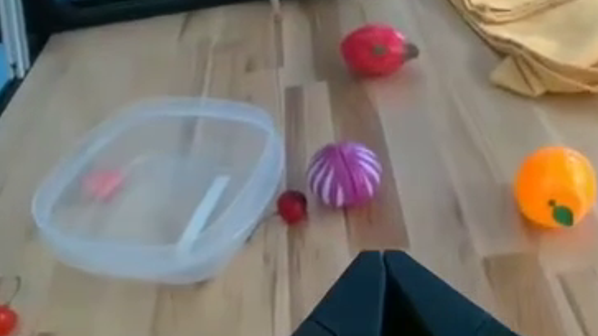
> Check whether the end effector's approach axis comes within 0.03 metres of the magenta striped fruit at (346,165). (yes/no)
No
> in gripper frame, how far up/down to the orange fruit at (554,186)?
0.073 metres down
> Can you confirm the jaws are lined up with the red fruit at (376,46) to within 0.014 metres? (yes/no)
No
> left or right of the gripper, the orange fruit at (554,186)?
Right
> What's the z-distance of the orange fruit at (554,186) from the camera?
0.356 metres
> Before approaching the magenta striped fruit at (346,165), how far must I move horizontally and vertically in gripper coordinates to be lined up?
0.003 metres left, then 0.075 metres down
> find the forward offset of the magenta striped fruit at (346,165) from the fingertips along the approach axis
0.287 metres
